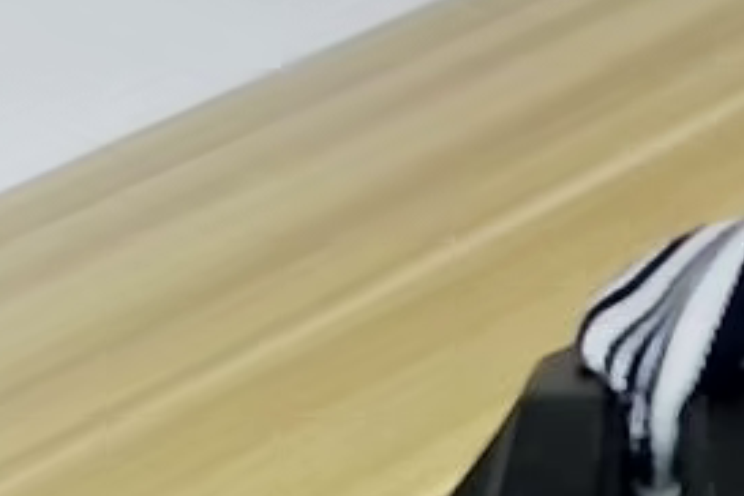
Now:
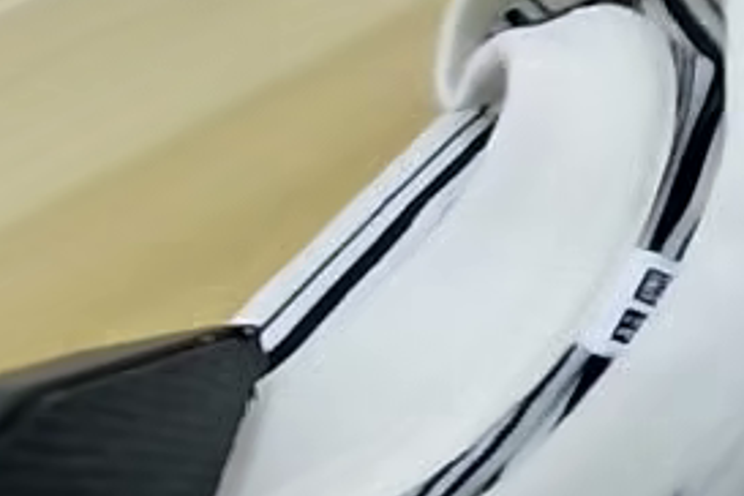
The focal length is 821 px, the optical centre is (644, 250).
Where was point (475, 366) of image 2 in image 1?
out of view
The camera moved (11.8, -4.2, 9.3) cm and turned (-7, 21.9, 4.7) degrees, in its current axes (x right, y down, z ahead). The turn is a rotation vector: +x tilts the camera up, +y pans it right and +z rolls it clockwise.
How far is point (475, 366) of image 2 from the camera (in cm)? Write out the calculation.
Same point in image 1: out of view, so can't triangulate
Estimated depth ≈ 9.6 cm
